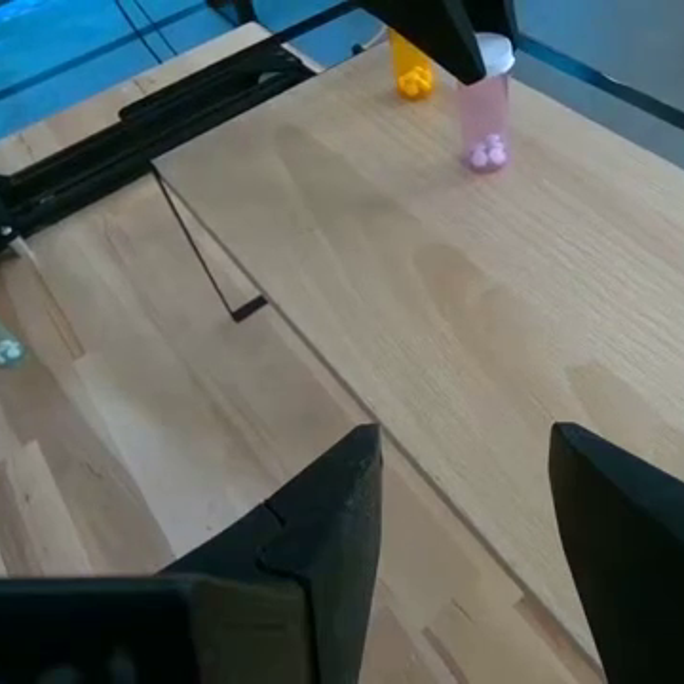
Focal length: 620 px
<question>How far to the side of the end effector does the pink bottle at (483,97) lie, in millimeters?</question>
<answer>From here, 21 millimeters to the right.</answer>
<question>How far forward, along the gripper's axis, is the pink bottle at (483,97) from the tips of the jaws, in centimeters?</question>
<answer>Roughly 22.4 centimeters.</answer>
